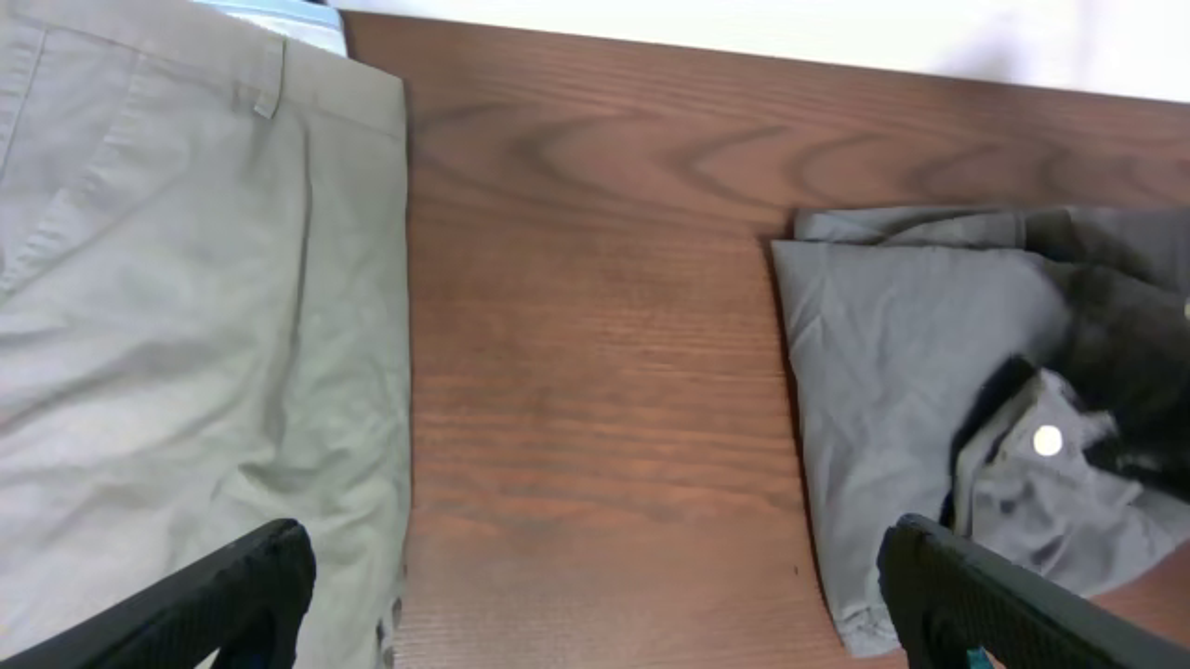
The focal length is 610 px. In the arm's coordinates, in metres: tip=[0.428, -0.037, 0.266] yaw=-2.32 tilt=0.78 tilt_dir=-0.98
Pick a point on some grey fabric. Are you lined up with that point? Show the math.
Grey fabric: pixel (936, 290)
Spot straight below the gripper: (492, 526)
Offset right in the picture ≈ 0.293 m
Offset up in the picture ≈ 0.161 m
Picture right, in the arm's axes = (cos(yaw), sin(yaw)) = (cos(-2.32), sin(-2.32)) = (-0.681, -0.732)
Picture up, in the arm's axes = (-sin(yaw), cos(yaw)) = (0.732, -0.681)
Move = offset right × picture right + offset up × picture up = 0.293 × (-0.681, -0.732) + 0.161 × (0.732, -0.681) = (-0.082, -0.324) m
New position = tip + move = (0.428, -0.037) + (-0.082, -0.324) = (0.346, -0.361) m
Length of the move = √((-0.082)² + (-0.324)²) = 0.334 m
Lined up (within 0.02 m)? 0.334 ≥ 0.02, so no
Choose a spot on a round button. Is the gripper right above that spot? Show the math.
Round button: pixel (1047, 437)
Spot straight below the gripper: (492, 526)
Offset right in the picture ≈ 0.327 m
Offset up in the picture ≈ 0.055 m
Picture right, in the arm's axes = (cos(yaw), sin(yaw)) = (cos(-2.32), sin(-2.32)) = (-0.681, -0.732)
Picture up, in the arm's axes = (-sin(yaw), cos(yaw)) = (0.732, -0.681)
Move = offset right × picture right + offset up × picture up = 0.327 × (-0.681, -0.732) + 0.055 × (0.732, -0.681) = (-0.182, -0.277) m
New position = tip + move = (0.428, -0.037) + (-0.182, -0.277) = (0.246, -0.314) m
Length of the move = √((-0.182)² + (-0.277)²) = 0.331 m
Lined up (within 0.02 m)? 0.331 ≥ 0.02, so no
